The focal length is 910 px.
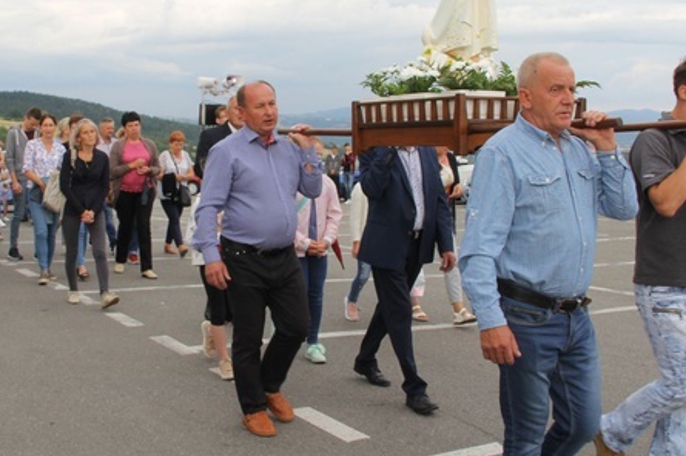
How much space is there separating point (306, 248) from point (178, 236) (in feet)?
22.2

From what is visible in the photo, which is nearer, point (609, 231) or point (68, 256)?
point (68, 256)

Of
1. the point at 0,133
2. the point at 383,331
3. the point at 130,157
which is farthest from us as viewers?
the point at 0,133

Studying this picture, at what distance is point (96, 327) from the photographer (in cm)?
796

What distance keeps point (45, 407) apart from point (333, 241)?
2595mm

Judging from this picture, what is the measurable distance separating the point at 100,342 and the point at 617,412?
4340 mm

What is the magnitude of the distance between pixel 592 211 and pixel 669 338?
819mm

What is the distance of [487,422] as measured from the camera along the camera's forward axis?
5491 mm

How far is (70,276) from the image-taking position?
9.17 m

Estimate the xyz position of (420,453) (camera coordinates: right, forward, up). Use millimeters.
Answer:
(405, 4935, -1196)

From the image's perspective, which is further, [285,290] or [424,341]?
[424,341]

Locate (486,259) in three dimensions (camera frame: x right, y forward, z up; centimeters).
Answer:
(54, 350, -12)

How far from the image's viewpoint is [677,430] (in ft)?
14.1

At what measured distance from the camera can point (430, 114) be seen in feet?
15.0

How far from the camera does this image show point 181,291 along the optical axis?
32.5 ft

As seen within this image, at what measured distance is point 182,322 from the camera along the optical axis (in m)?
8.22

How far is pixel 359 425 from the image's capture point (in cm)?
539

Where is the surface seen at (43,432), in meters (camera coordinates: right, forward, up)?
(-1.68, 5.07, -1.15)

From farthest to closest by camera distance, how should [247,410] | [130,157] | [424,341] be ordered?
[130,157] → [424,341] → [247,410]

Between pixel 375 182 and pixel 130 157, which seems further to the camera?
pixel 130 157

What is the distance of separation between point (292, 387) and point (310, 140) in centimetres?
172

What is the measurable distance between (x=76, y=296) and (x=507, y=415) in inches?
250

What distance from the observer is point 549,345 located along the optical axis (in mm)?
3643
